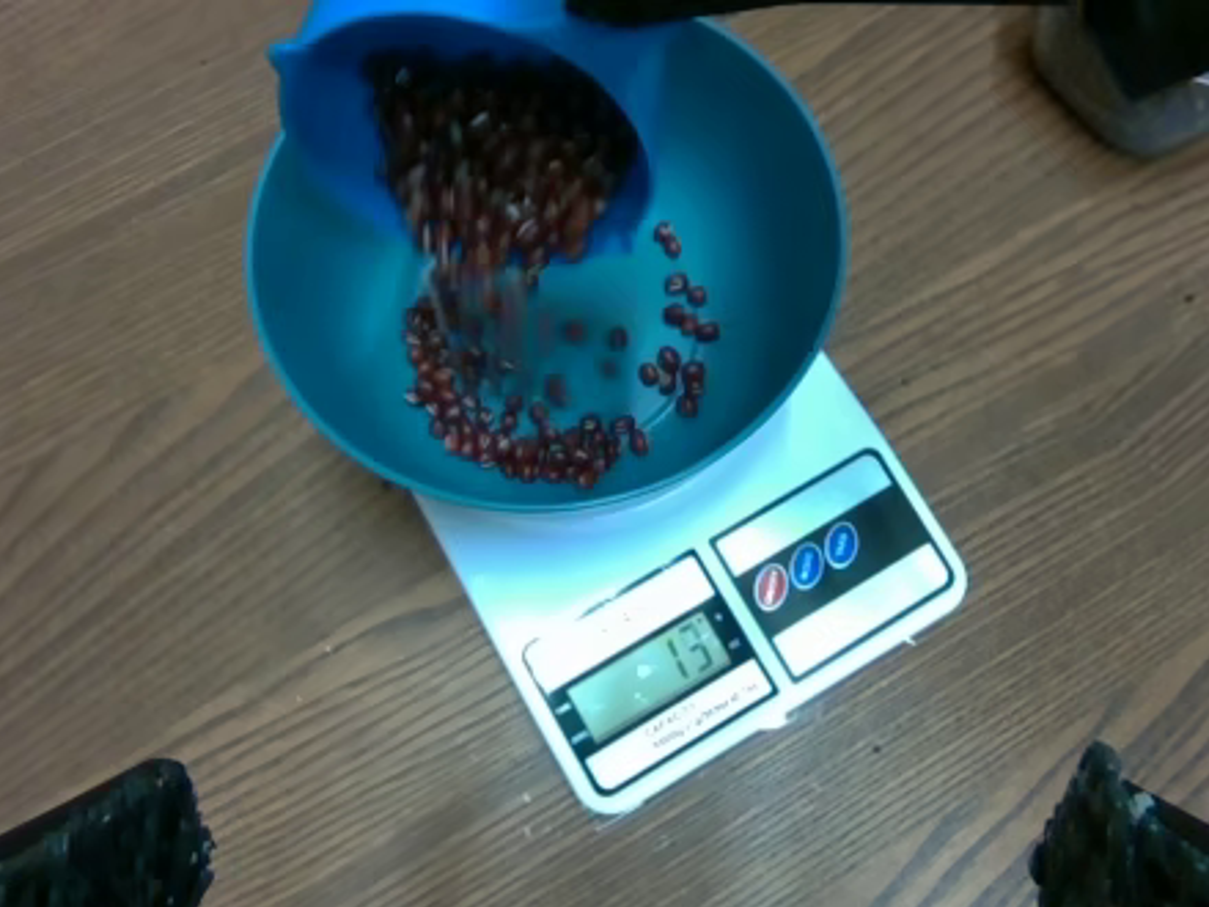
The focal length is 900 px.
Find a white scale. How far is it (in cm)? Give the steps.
Pixel: (682, 608)
Endpoints: (507, 664), (892, 453)
Apparent size = sqrt((892 - 507)**2 + (664 - 453)**2) = 439 px
Physical size ~ 15.1 cm
Depth = focal length * physical size / apparent size = 900 * 15.1 / 439 = 31.0 cm
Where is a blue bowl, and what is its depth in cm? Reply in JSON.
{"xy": [751, 202], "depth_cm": 29.0}
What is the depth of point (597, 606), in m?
0.299
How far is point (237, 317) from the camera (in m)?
0.355
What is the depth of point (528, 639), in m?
0.296
